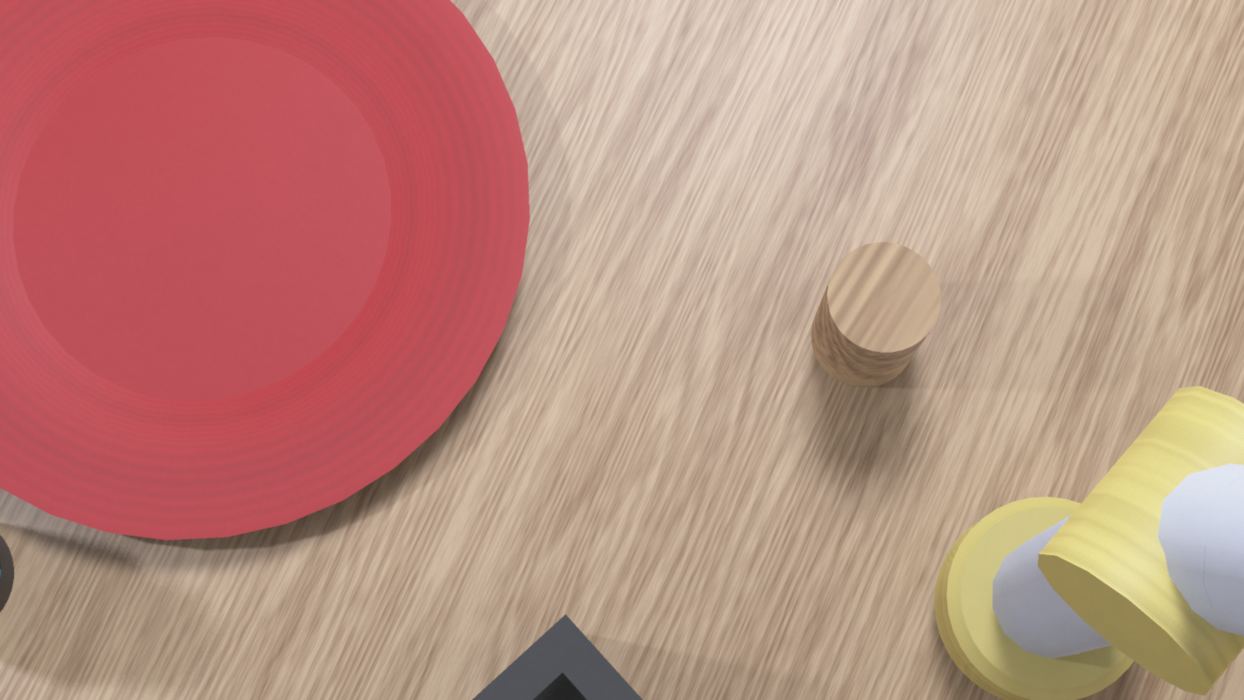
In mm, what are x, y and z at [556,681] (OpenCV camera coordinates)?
(-21, 105, 614)

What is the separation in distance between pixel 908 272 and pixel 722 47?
0.431 feet

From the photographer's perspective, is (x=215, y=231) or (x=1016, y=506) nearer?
(x=1016, y=506)

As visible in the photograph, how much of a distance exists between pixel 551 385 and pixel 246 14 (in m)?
0.180

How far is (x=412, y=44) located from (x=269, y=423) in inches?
5.84

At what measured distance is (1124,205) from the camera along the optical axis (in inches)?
27.88

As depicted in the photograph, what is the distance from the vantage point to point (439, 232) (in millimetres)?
696

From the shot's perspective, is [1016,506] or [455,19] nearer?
[1016,506]

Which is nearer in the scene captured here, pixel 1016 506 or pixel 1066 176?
pixel 1016 506

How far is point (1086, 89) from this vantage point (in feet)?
2.355

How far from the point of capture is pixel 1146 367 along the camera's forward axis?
2.281 feet

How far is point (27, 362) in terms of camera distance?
68.9cm

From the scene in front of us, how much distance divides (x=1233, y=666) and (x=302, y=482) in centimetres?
33.0

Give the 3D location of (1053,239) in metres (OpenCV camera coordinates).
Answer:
(0.157, -0.040, 0.706)

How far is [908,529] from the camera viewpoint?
0.683m

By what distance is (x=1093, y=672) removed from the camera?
63.8 centimetres

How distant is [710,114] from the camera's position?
71.6 cm
